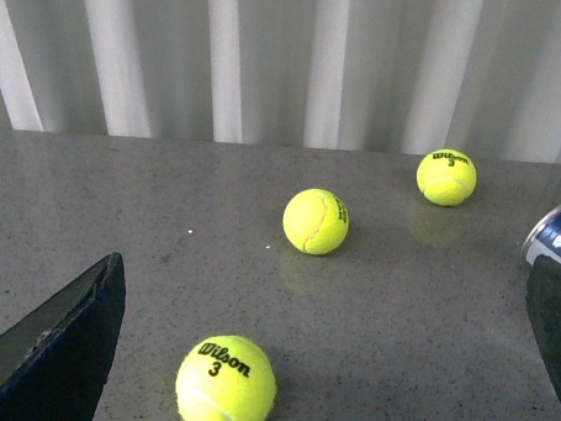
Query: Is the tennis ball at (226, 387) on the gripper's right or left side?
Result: left
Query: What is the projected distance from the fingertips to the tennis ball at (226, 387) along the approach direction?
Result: 4.9 in
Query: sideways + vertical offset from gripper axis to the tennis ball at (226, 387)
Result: 1.6 in to the left / 8.0 in down
